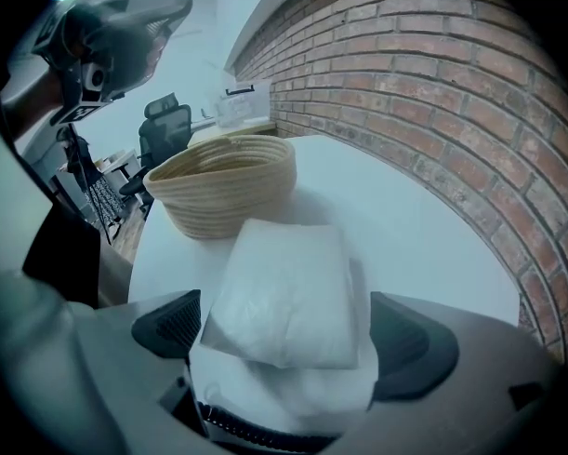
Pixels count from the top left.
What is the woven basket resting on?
A white table

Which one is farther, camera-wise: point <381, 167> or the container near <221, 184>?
Point <381, 167>, I'd say.

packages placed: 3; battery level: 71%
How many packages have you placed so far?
3 packages

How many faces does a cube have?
A cube has six faces.

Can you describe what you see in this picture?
My wrist camera shows my open gripper over a white table with a white, plastic-looking package and a woven tan basket, beside a brick wall with an office chair in the background.

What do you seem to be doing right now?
I seem to be picking up or putting down the white package near the basket.

